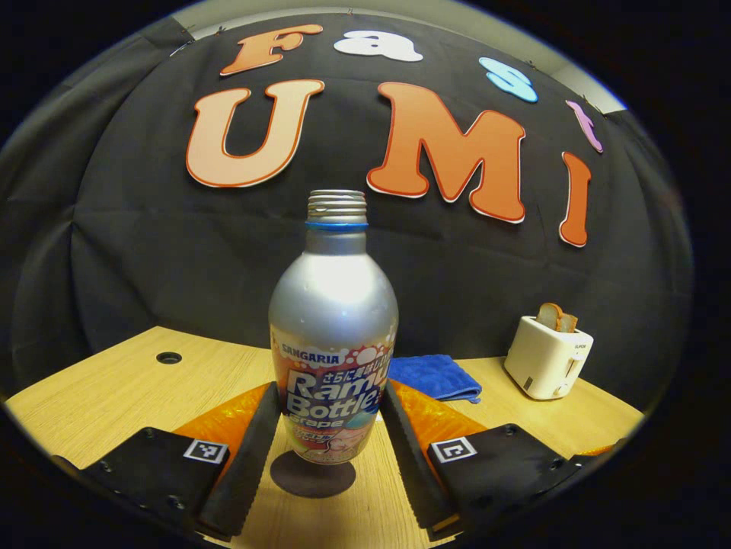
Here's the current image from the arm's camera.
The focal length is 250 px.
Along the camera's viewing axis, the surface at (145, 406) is 184 mm out.
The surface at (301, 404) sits 101 mm from the camera.
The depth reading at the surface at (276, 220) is 407 mm.
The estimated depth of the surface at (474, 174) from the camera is 429 mm.
